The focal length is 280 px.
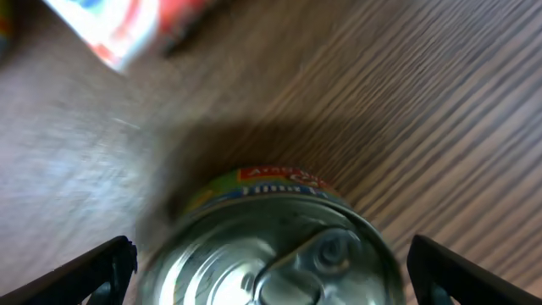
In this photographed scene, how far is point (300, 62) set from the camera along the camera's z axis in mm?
91

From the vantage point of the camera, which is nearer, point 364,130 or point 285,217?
point 285,217

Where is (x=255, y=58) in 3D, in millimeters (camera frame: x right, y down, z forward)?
(-5, -31, 90)

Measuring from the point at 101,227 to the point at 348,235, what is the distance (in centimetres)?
8.7

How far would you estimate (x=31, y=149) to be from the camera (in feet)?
0.300

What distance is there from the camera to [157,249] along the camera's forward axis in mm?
103

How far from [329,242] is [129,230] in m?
0.072

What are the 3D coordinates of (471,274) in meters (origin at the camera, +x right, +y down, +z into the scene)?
(0.048, 0.029, 0.066)

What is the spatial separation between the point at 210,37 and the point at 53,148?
0.065m

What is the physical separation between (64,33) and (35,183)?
2.04 inches

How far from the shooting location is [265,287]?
77 millimetres

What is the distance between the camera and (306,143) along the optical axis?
98 millimetres

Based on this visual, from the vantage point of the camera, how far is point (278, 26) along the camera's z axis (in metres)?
0.088

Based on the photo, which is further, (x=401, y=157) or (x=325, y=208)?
(x=401, y=157)

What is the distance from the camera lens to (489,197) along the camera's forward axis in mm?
109

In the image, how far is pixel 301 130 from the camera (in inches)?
3.80
